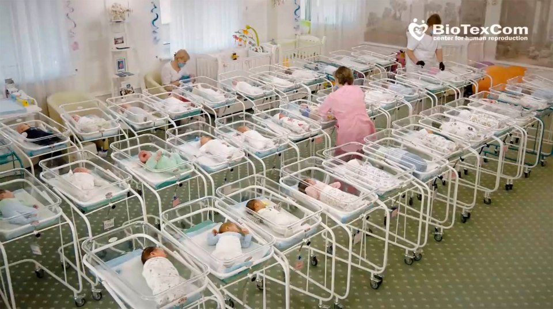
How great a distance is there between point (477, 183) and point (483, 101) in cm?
136

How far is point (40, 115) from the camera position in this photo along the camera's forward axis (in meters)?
5.16

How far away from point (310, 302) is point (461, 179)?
8.11 feet

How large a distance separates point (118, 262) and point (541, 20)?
712cm

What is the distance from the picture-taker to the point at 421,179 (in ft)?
13.3

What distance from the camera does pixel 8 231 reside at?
10.7ft

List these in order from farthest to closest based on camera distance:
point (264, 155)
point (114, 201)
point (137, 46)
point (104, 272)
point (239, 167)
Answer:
point (137, 46), point (239, 167), point (264, 155), point (114, 201), point (104, 272)

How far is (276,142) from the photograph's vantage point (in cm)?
459

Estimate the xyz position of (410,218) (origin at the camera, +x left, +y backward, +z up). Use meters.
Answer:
(-1.18, -4.77, -0.56)

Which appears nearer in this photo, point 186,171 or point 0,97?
point 186,171

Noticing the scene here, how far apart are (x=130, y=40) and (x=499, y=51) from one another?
540 cm

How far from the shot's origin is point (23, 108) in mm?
5199

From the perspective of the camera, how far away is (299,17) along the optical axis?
8.70 m

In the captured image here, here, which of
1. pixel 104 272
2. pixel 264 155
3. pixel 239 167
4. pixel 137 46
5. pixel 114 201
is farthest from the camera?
pixel 137 46

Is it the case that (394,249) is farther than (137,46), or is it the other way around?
(137,46)

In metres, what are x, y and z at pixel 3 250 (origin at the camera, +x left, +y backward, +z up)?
(1.61, -3.18, -0.56)

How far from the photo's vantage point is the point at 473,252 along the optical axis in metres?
4.29

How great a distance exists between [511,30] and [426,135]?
444cm

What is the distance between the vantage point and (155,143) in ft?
14.9

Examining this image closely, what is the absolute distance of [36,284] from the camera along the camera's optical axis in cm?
383

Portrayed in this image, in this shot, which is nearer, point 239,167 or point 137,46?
point 239,167

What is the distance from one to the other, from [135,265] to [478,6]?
23.5 feet

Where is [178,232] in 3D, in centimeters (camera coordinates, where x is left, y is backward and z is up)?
(57, -314, -45)
